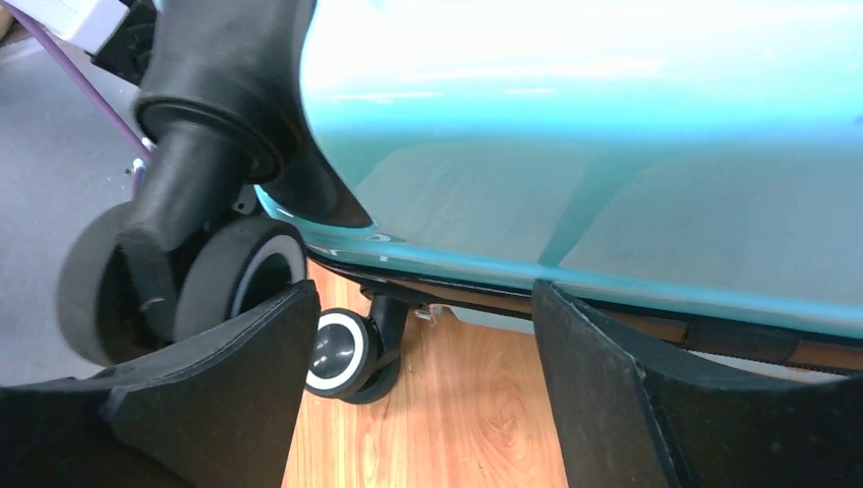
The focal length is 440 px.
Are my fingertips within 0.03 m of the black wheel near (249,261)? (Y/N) N
